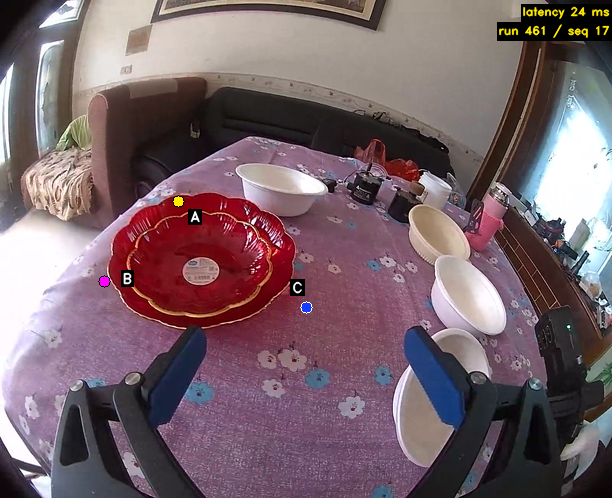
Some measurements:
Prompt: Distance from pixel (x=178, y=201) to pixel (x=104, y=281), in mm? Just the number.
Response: 141

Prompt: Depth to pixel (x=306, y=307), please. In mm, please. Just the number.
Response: 259

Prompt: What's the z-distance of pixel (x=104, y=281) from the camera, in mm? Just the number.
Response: 192

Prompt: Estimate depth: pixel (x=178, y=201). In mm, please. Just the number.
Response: 273

